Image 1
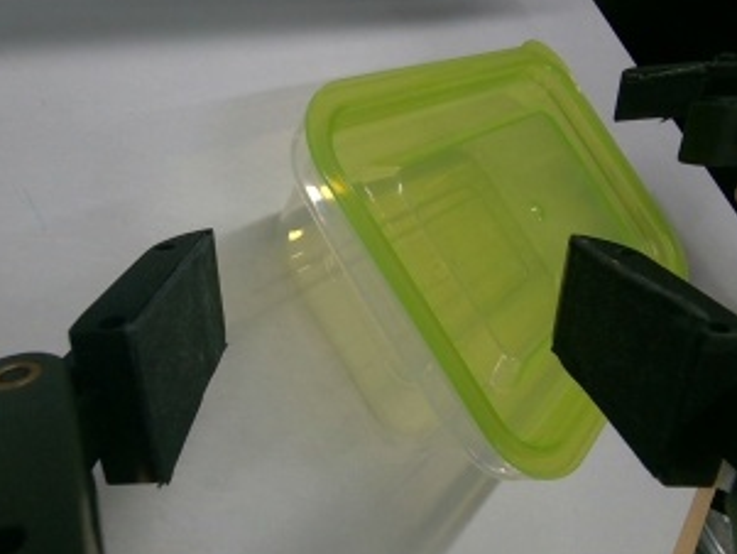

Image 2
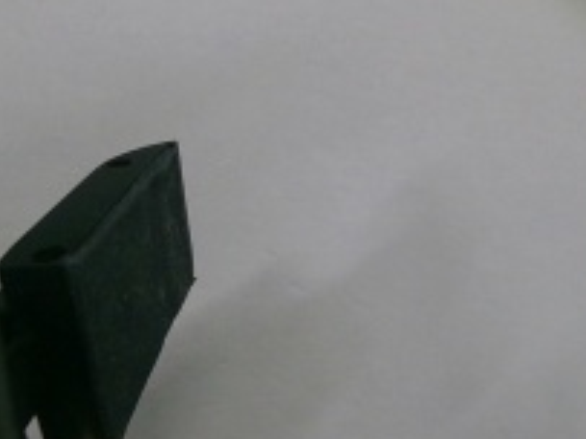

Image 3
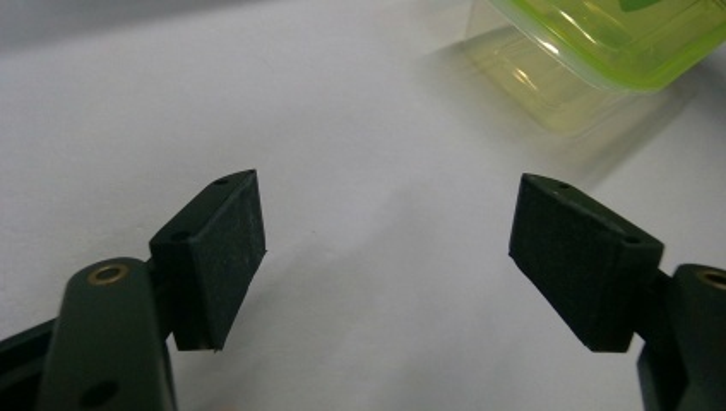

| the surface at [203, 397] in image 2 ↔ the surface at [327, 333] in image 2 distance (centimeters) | 2.8 |
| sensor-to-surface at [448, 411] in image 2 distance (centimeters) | 12.8 |
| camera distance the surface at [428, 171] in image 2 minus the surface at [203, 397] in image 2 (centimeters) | 3.8 |
